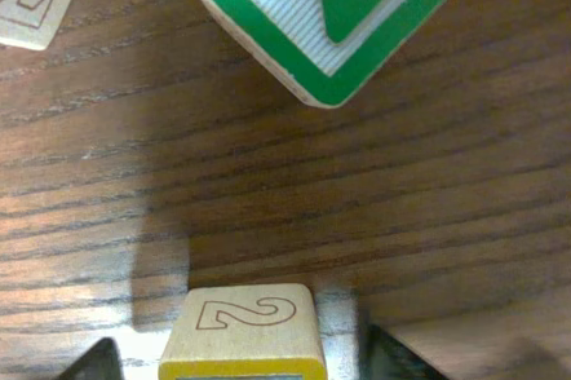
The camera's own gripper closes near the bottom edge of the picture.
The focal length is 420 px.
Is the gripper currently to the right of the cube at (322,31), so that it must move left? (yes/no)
no
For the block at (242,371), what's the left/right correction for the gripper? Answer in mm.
It comes to 2 mm right.
